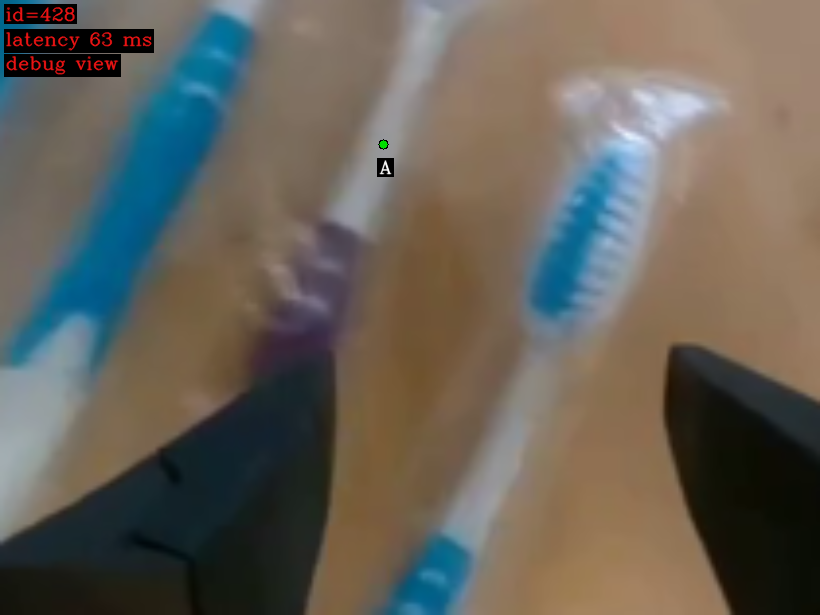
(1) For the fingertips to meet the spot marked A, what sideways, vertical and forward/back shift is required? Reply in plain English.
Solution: Relative to the gripper's fingertips, the spot marked A is positioned 20 mm left, 28 mm up and 26 mm forward.
